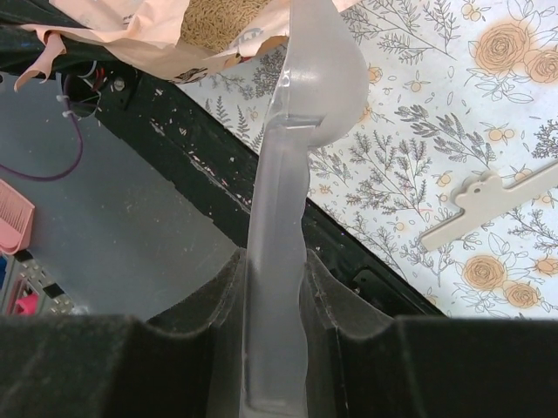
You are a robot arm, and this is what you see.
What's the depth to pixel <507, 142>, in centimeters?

32.4

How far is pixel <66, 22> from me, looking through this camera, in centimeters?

21.2

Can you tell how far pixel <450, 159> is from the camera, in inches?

13.7

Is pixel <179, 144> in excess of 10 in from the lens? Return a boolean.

True

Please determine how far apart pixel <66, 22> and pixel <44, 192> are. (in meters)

0.546

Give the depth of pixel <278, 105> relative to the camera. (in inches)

5.6

